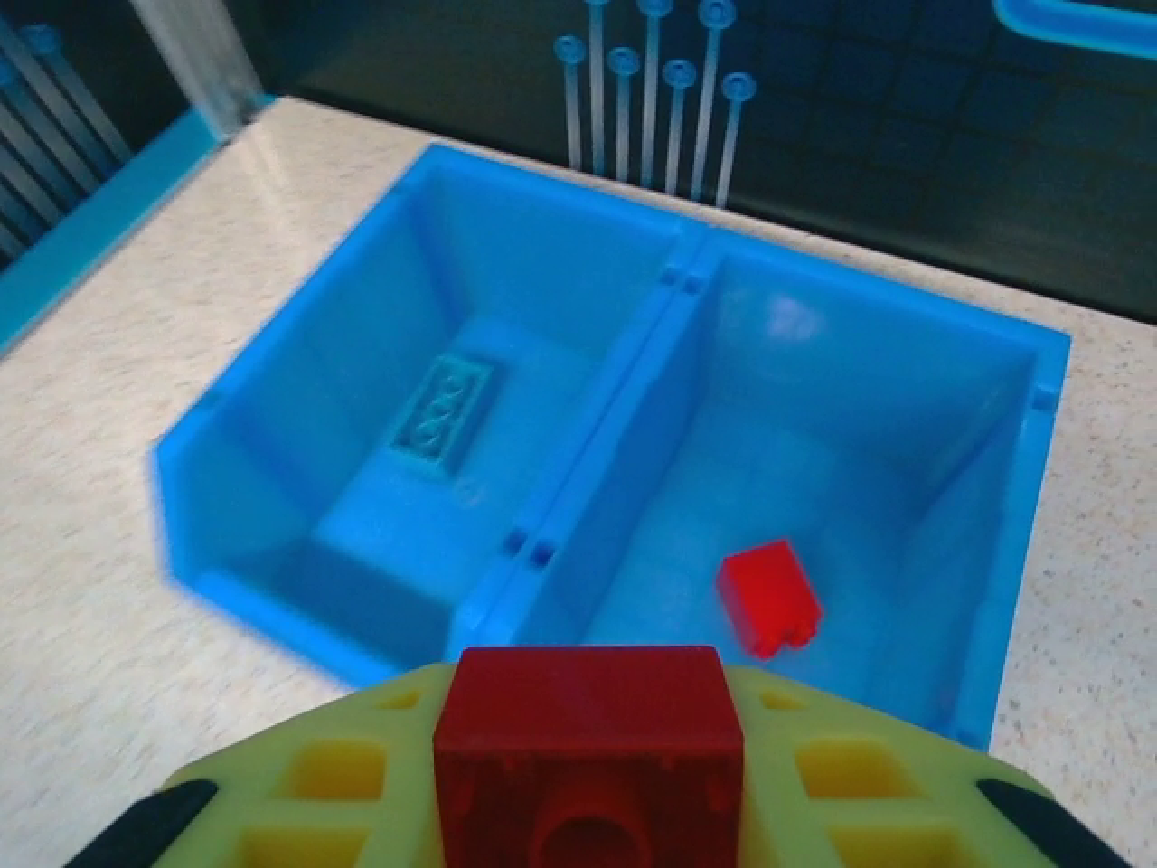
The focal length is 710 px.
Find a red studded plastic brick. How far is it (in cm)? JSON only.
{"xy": [588, 726], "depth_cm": 6.5}
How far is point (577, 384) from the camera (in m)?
0.41
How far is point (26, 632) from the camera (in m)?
0.35
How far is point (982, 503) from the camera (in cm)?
27.0
